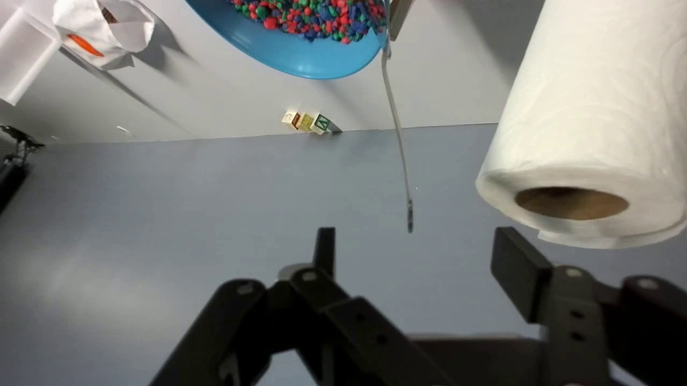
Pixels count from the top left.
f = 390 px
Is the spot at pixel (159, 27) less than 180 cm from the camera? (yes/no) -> yes
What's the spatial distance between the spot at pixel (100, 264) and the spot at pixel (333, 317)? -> 1725 mm
